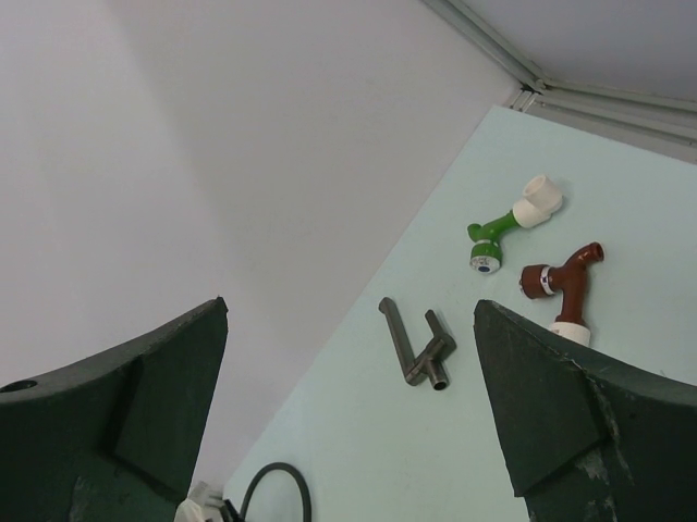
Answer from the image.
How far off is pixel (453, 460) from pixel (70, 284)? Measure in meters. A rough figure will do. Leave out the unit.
0.70
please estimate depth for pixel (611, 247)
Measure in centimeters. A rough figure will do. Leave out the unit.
43
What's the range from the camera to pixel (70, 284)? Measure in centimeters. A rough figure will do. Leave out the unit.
75
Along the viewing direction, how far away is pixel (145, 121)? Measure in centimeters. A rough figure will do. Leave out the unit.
66
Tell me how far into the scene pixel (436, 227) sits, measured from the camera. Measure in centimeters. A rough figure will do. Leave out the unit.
74
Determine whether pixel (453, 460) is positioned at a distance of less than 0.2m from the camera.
No
